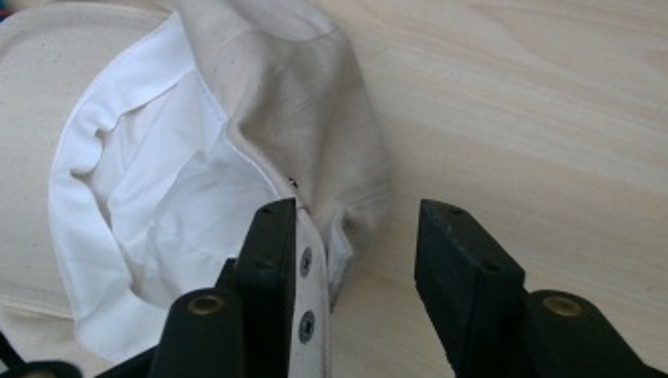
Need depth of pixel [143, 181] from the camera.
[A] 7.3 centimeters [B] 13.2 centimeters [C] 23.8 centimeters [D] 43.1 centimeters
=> C
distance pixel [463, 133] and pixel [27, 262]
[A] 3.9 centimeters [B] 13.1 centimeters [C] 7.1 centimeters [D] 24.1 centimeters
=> D
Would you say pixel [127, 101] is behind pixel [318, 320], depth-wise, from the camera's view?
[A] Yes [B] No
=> A
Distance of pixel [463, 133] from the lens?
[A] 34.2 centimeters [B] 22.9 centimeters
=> B
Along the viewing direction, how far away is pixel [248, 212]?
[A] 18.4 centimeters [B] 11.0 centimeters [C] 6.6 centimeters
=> A
